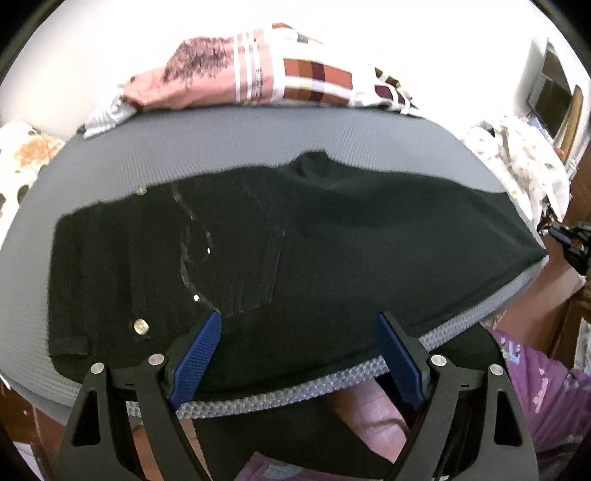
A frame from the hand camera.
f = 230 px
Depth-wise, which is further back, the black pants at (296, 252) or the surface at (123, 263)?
black pants at (296, 252)

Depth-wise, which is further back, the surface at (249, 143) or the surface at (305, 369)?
surface at (249, 143)

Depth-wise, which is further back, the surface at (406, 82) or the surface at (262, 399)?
surface at (406, 82)

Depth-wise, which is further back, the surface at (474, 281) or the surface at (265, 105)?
surface at (265, 105)

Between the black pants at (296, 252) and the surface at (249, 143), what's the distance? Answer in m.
0.241

